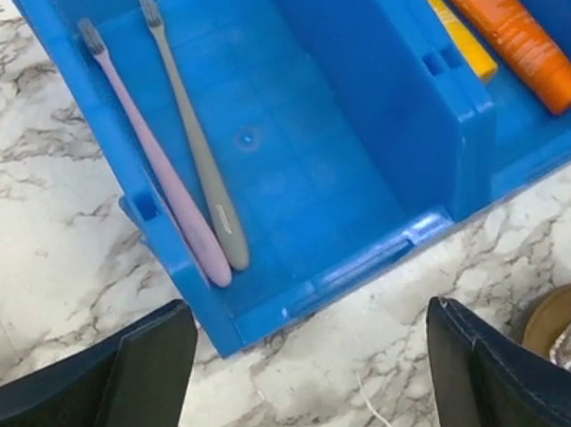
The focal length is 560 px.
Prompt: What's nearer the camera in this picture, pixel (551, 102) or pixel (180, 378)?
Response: Pixel (180, 378).

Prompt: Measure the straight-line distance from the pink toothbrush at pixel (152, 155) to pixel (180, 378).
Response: About 22.3 cm.

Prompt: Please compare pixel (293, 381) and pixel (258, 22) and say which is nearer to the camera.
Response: Pixel (293, 381).

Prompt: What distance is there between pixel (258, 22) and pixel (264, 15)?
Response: About 0.7 cm.

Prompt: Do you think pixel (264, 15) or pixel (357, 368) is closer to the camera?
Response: Pixel (357, 368).

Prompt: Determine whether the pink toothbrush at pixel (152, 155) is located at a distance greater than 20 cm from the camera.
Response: Yes.

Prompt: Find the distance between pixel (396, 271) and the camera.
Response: About 34.3 cm.

